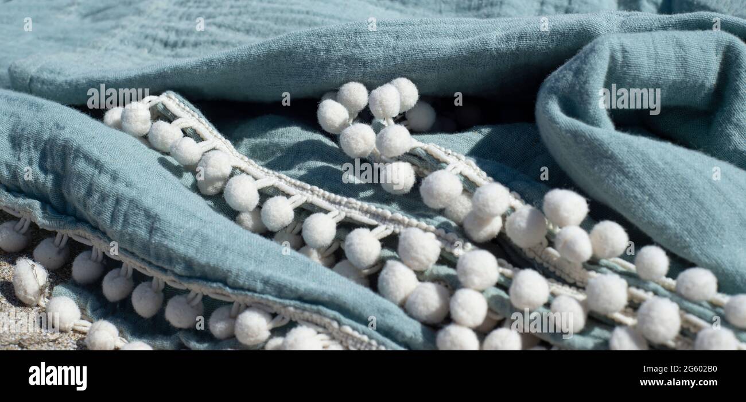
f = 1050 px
Prompt: Is the separation between the white pom-pom at (659, 320) and the camera under 13 centimeters?
Response: No

Prompt: Point (532, 316) is less than 20 centimeters from camera, true?
Response: No

Prompt: What is the depth value of point (174, 225)? Tell me briefly.
Response: Maybe 32.8 centimeters.

Prompt: camera to point (579, 84) distance pls
Tell me briefly.
Response: About 32.9 centimeters.

Prompt: Let me know the depth of point (486, 287). Tell me briefly.
Response: Maybe 30.8 centimeters.

Prompt: How far apart, point to point, are point (486, 287) and the white pom-pom at (659, 320)? Tell me briefly.
Response: Best guess: 5.0 centimeters.

Prompt: Measure how far point (174, 225) and point (532, 316) are from each other. Answer in a sentence.
Response: I get 11.4 centimeters.

